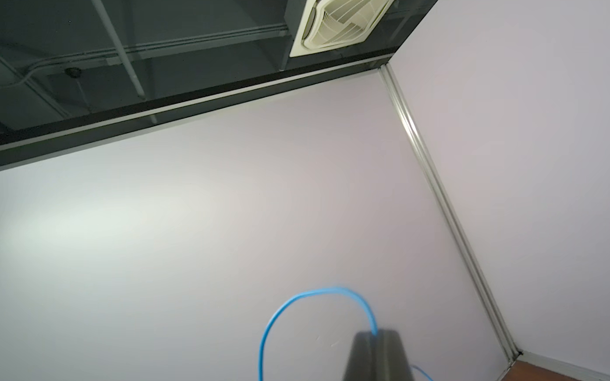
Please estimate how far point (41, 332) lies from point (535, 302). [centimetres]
105.6 centimetres
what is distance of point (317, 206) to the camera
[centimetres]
76.9 centimetres
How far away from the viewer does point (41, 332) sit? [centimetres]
63.1 centimetres
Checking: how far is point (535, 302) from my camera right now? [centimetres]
67.8 centimetres
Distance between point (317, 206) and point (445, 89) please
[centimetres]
43.5 centimetres
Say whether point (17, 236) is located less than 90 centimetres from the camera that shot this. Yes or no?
yes
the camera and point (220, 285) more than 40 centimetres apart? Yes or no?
yes
